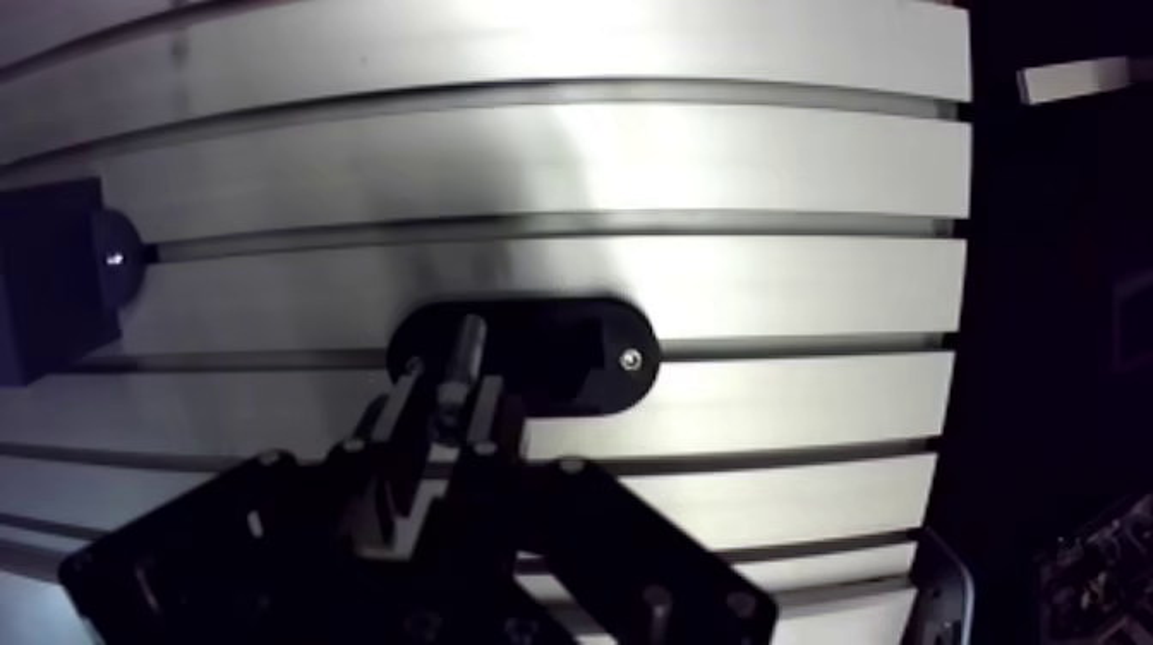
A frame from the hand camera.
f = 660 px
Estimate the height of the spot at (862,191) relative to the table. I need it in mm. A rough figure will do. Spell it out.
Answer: zero millimetres
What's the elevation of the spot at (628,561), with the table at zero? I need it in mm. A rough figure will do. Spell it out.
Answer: one hundred fifty-three millimetres
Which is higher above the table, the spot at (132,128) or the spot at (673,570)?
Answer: the spot at (673,570)
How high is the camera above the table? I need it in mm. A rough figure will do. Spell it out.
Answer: two hundred forty-four millimetres
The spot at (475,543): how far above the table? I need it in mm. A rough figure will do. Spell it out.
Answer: one hundred fifty-six millimetres
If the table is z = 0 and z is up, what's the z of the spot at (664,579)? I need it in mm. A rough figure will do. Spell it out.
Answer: one hundred sixty millimetres
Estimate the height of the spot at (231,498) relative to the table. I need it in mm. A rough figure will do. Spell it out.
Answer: one hundred forty-three millimetres
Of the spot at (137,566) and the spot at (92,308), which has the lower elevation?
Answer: the spot at (92,308)
